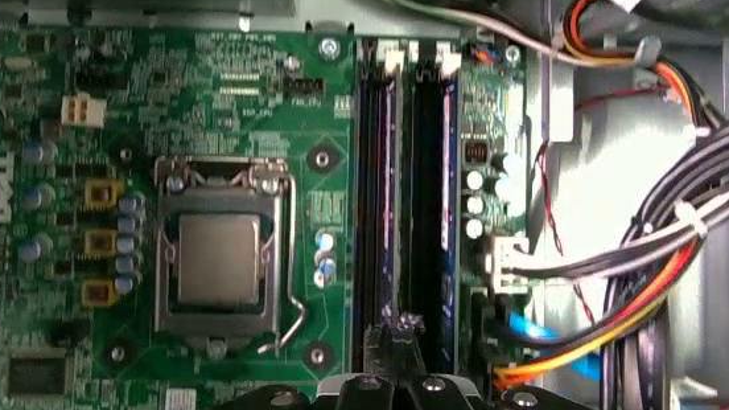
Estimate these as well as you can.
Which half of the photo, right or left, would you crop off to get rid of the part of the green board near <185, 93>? left
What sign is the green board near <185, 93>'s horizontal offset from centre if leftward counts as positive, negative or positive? positive
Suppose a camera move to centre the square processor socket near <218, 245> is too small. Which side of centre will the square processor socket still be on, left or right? left
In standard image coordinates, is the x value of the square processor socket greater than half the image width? no
